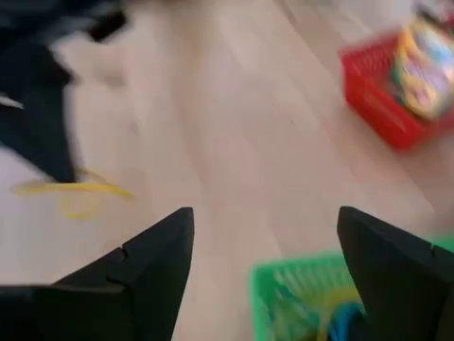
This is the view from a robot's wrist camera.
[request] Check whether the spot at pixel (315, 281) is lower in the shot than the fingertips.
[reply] Yes.
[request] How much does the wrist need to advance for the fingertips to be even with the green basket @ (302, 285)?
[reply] Estimated 3.2 inches.
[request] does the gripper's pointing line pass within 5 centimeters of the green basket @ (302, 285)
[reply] no
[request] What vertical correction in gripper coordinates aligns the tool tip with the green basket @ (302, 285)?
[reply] You'd move 3.9 inches down.
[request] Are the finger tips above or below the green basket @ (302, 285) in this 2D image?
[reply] The finger tips appear above the green basket @ (302, 285) in the 2D image.
